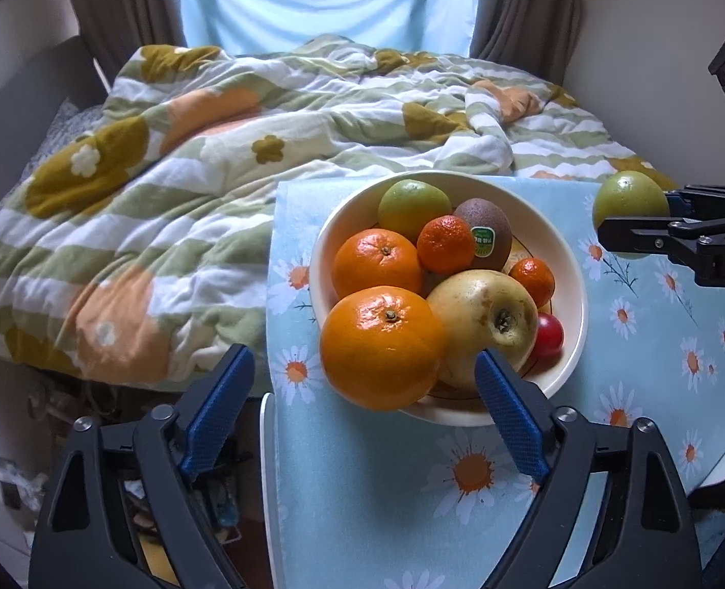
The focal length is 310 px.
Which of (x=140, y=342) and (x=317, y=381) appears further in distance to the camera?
(x=140, y=342)

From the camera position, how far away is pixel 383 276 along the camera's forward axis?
178 mm

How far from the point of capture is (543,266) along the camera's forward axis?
7.69 inches

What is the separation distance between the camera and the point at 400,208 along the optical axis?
205 mm

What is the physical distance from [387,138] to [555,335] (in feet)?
1.871

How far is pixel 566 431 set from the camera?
0.064 meters

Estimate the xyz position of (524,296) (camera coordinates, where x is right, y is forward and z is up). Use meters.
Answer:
(0.087, 0.153, -0.002)

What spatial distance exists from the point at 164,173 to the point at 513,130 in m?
0.852

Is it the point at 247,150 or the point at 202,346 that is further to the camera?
the point at 247,150

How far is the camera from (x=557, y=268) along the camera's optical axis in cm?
21.6

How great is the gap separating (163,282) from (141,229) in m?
0.144

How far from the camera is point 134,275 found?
0.444 m

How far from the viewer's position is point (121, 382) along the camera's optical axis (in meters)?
0.413

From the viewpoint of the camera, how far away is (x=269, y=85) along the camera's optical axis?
0.620 m

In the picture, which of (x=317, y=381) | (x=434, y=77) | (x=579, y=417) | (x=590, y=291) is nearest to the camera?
(x=579, y=417)

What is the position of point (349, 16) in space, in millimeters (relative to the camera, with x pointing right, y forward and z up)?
(-60, 943, 1171)

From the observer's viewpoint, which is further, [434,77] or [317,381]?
[434,77]

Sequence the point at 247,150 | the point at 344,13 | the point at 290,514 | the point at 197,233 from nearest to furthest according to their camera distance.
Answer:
1. the point at 290,514
2. the point at 197,233
3. the point at 247,150
4. the point at 344,13

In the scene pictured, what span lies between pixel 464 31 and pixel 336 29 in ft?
2.011

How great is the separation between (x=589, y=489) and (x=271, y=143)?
68.9 cm

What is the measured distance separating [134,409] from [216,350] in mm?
419

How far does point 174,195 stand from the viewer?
0.502 metres

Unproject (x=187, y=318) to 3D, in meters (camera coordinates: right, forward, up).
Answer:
(-0.257, 0.412, -0.040)
